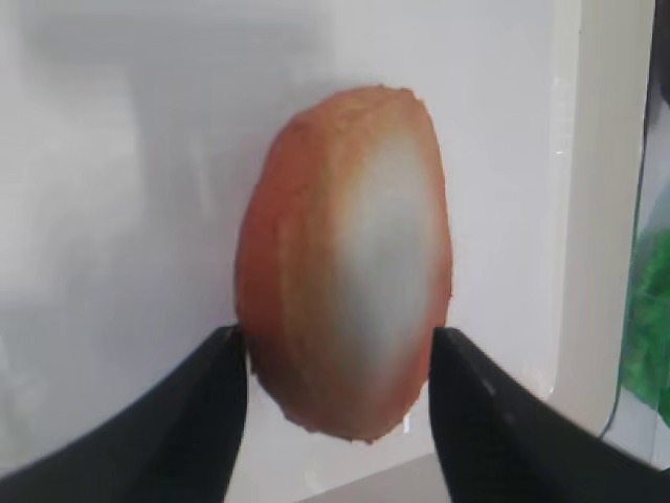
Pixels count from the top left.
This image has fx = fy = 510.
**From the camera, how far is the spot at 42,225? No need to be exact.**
14 centimeters

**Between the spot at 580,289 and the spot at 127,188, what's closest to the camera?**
the spot at 127,188

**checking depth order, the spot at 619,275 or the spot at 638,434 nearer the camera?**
the spot at 619,275

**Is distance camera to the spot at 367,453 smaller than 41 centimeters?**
yep

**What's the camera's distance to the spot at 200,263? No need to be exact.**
16 centimeters

